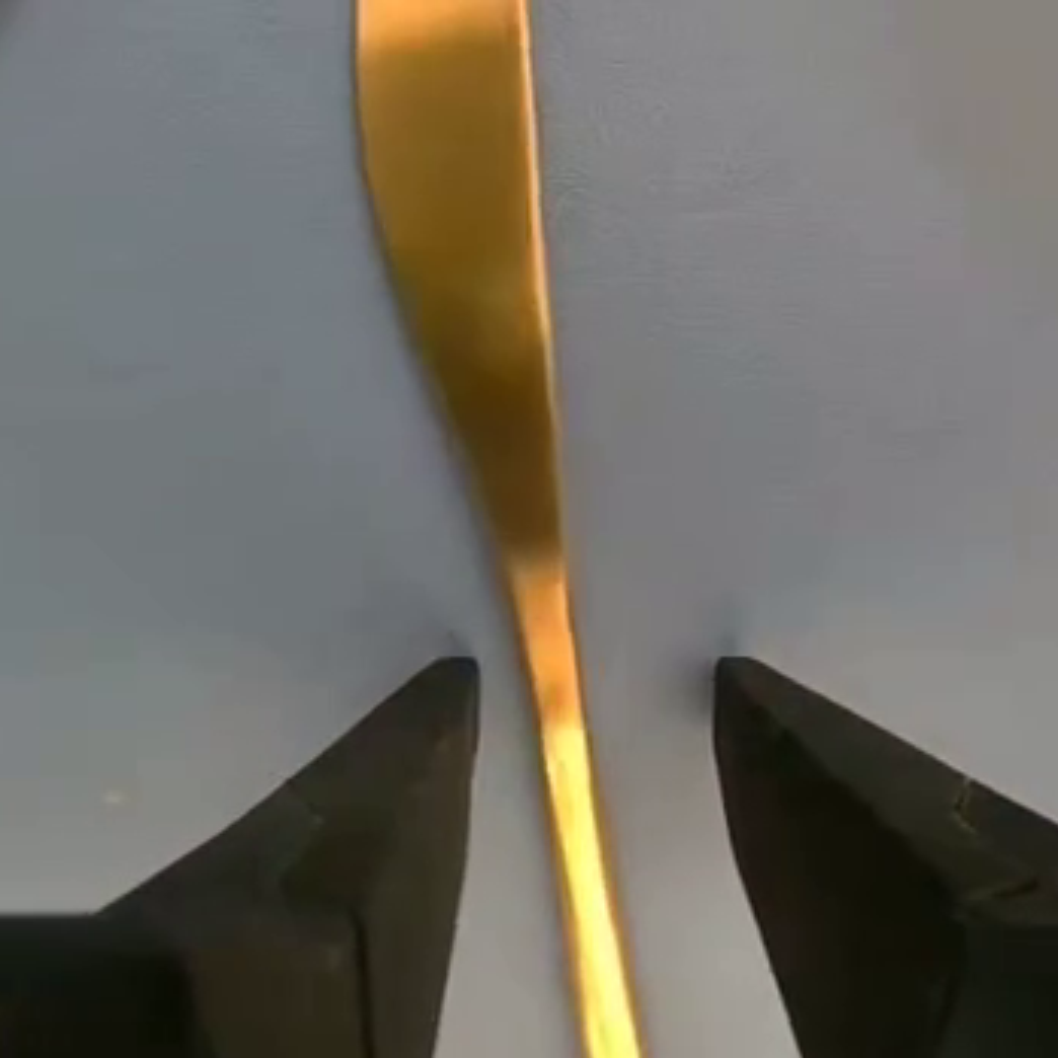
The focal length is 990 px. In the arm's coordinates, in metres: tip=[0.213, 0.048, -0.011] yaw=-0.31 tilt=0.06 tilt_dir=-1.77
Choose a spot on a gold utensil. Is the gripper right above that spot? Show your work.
Gold utensil: pixel (478, 396)
Spot straight below the gripper: (605, 652)
Gap right in the image ≈ -0.015 m
Gap up in the image ≈ 0.033 m
Image right, in the arm's axes = (cos(yaw), sin(yaw)) = (cos(-0.31), sin(-0.31)) = (0.952, -0.305)
Image up, in the arm's axes = (-sin(yaw), cos(yaw)) = (0.305, 0.952)
Move = gap right × image right + gap up × image up = -0.015 × (0.952, -0.305) + 0.033 × (0.305, 0.952) = (-0.004, 0.036) m
Target = tip + move = (0.213, 0.048) + (-0.004, 0.036) = (0.209, 0.084) m
Length of the move = √((-0.004)² + 0.036²) = 0.036 m
Lined up (within 0.02 m)? 0.036 ≥ 0.02, so no
